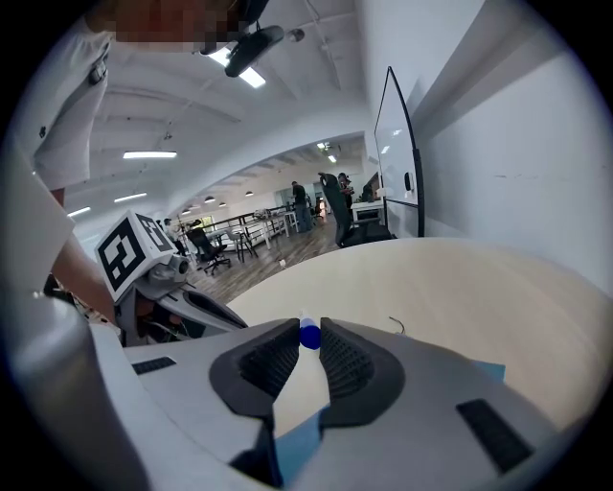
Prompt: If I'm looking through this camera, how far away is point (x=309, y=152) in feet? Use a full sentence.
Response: In camera coordinates, point (x=309, y=152) has a depth of 14.1 ft.

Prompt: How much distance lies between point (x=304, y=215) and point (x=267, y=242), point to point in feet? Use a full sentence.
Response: Point (x=304, y=215) and point (x=267, y=242) are 5.6 ft apart.

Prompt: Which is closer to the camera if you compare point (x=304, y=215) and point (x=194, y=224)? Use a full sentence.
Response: Of point (x=304, y=215) and point (x=194, y=224), the shallower in depth is point (x=194, y=224).

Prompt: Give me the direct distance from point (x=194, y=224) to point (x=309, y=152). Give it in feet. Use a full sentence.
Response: The straight-line distance between point (x=194, y=224) and point (x=309, y=152) is 13.1 ft.

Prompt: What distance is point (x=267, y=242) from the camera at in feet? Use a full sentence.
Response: The z-distance from the camera to point (x=267, y=242) is 12.4 ft.

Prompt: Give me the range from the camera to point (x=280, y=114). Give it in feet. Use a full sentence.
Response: Point (x=280, y=114) appears at a camera distance of 8.3 ft.

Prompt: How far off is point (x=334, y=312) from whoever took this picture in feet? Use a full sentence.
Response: As far as I can tell, point (x=334, y=312) is 0.8 ft from the camera.

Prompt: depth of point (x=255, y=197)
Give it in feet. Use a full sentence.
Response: As far as I can tell, point (x=255, y=197) is 16.4 ft from the camera.

